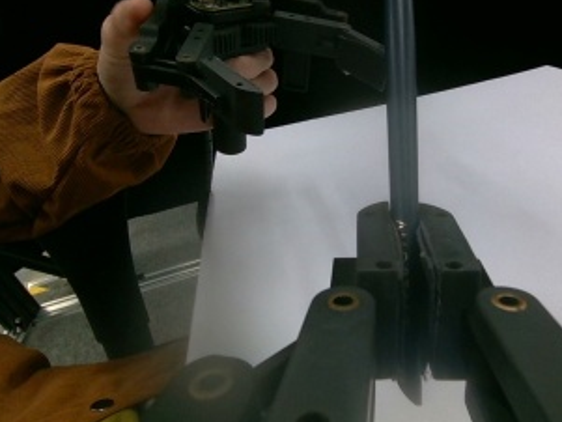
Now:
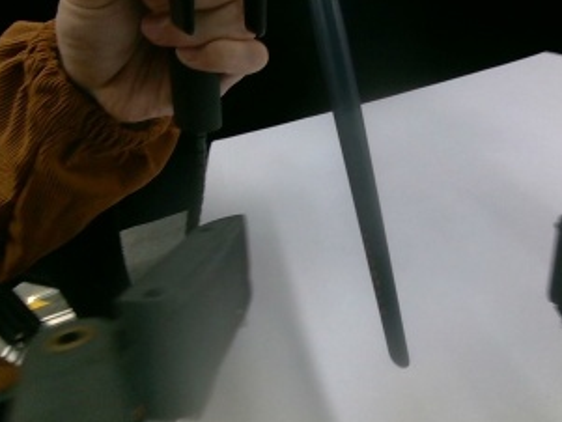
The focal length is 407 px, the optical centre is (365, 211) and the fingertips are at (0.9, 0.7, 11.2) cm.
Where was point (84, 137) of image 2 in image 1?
[113, 140]
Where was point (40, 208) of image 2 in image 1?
[73, 193]
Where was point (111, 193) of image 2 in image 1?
[125, 182]
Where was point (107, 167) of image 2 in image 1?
[124, 162]
